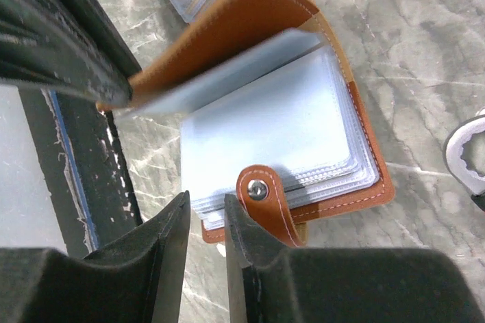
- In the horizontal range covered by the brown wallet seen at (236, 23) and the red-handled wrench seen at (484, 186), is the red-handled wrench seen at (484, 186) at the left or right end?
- right
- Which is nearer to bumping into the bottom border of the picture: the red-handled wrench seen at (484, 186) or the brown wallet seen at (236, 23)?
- the red-handled wrench
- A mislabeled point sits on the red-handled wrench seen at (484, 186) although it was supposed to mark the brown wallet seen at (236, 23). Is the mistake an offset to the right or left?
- right
